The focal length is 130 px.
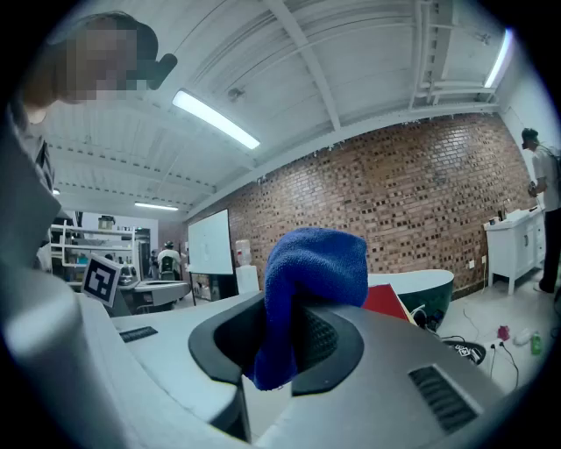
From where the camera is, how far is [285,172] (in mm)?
2491

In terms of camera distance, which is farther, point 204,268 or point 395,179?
point 204,268

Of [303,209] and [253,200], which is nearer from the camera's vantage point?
[303,209]

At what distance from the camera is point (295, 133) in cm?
232.6

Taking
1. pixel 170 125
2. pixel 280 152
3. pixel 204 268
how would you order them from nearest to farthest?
pixel 170 125 → pixel 204 268 → pixel 280 152

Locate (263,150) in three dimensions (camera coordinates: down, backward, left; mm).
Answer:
(-1675, -2702, 329)

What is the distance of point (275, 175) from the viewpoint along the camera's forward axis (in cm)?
261.0

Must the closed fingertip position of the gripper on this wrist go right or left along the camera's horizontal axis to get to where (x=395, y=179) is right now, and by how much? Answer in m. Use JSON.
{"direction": "right", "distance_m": 1.693}

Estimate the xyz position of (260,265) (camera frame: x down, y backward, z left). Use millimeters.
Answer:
(791, -2577, 349)

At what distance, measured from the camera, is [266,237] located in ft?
8.445

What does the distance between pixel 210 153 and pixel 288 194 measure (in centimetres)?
195.4

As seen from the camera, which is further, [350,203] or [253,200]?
[253,200]

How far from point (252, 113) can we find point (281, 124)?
0.586m

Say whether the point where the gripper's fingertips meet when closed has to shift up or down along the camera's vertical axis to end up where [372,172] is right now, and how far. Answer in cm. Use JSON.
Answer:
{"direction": "up", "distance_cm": 85.4}

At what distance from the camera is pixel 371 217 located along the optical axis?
5.373ft

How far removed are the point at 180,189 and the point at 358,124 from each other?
493.0 centimetres

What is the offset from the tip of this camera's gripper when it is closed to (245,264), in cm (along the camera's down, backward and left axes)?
(70.1, -238.5, 62.4)

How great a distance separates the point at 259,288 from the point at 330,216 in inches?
76.40

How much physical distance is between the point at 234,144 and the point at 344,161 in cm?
214.6

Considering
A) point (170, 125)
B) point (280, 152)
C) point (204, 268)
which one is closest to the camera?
point (170, 125)

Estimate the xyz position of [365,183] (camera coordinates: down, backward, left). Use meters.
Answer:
(-0.625, -1.715, -1.288)

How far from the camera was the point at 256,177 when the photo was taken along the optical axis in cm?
290.6

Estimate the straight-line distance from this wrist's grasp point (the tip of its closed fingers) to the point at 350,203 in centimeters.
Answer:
205.1

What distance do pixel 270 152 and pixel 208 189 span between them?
2.323m

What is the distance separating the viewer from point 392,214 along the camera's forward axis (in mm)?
1489

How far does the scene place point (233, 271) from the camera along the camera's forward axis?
1.819 meters

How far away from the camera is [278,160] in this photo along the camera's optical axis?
2615mm
